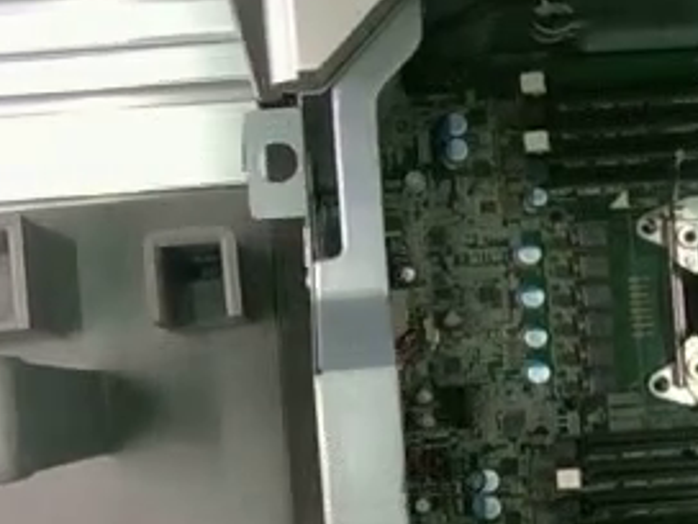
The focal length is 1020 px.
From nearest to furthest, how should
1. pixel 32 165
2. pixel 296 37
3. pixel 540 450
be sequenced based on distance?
1. pixel 296 37
2. pixel 540 450
3. pixel 32 165

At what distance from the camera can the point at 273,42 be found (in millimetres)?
227

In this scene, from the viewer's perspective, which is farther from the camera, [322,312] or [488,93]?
[488,93]

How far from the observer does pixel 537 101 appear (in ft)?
1.16

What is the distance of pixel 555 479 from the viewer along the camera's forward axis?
35.0 cm

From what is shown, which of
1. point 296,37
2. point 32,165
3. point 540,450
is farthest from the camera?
point 32,165

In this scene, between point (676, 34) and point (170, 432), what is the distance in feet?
0.75

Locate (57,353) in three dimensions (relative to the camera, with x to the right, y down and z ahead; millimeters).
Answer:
(-106, 33, 369)

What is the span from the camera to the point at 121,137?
15.12 inches

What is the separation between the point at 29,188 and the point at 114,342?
0.07 m

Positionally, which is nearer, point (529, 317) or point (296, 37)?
point (296, 37)

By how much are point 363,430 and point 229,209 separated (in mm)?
186

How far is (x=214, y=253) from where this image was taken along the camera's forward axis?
347 mm

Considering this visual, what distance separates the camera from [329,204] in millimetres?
227

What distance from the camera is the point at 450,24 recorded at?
332 millimetres

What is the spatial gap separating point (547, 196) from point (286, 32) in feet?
0.53

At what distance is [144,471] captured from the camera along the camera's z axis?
0.36 metres

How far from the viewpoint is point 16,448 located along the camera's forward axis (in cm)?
23.0

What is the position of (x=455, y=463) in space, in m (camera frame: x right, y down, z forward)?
(0.037, 0.071, 0.352)

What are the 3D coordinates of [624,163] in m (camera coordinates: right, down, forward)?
(0.099, -0.035, 0.366)

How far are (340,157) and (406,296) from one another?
0.452ft

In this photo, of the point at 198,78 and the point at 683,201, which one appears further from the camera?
the point at 198,78

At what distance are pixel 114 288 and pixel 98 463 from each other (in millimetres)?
63
